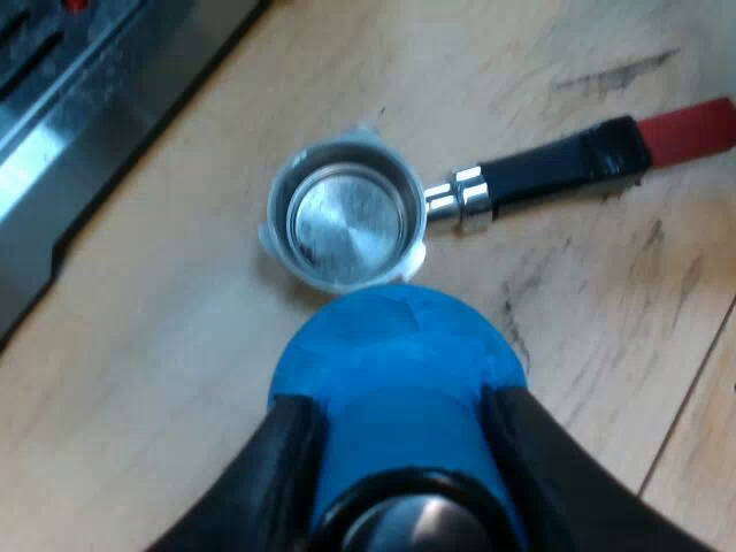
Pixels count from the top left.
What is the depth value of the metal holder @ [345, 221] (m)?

From the lens, the metal holder @ [345, 221] is about 0.280 meters away.

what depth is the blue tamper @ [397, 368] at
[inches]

Seen from the camera, the blue tamper @ [397, 368] lies at a depth of 4.6 inches.

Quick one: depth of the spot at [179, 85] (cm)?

The camera is separated from the spot at [179, 85] by 28.5 centimeters.

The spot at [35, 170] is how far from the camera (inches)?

The depth of the spot at [35, 170] is 9.6 inches.

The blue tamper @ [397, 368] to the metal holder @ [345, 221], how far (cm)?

The real-world distance between the blue tamper @ [397, 368] and the metal holder @ [345, 221] is approximately 16.8 centimeters.

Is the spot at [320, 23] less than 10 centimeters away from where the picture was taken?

no

